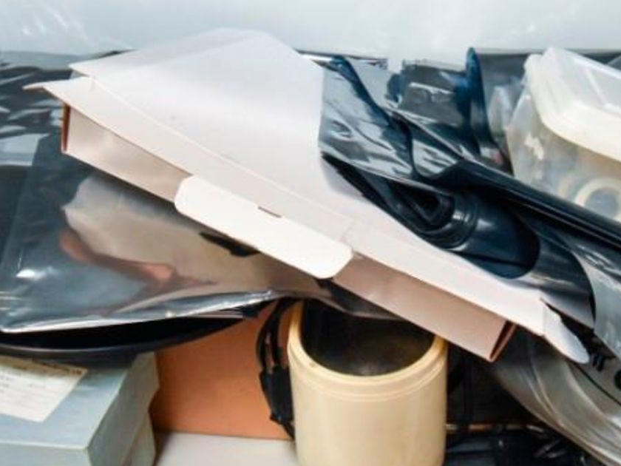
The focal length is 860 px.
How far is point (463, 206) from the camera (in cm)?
60.6
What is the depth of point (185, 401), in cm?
82.8
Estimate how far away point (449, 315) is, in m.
0.596
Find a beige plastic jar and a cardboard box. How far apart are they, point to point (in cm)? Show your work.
Beige plastic jar: at (367, 407), depth ≈ 63.2 cm
Cardboard box: at (281, 179), depth ≈ 58.4 cm
Difference in the image plane ≈ 17.9 cm
Depth difference = 63.2 - 58.4 = 4.8 cm
Straight-line distance = √(difference in the image plane² + depth difference²) = √(17.9² + 4.8²) = 18.5 cm
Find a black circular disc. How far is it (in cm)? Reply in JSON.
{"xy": [73, 338], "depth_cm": 66.9}
